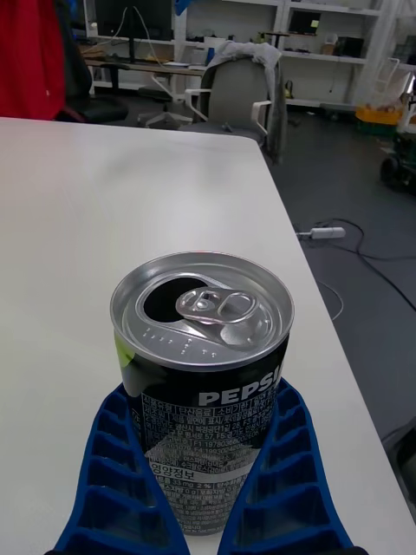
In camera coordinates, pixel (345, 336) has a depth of one thousand four hundred nine millimetres.
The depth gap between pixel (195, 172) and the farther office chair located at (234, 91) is one thousand seven hundred forty-one millimetres.
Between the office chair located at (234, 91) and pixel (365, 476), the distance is two thousand four hundred eighty-five millimetres.
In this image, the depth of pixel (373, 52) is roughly four thousand eight hundred two millimetres.
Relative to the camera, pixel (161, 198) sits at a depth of four hundred twenty-five millimetres.
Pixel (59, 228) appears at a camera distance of three hundred forty-five millimetres.
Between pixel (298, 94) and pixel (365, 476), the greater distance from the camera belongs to pixel (298, 94).
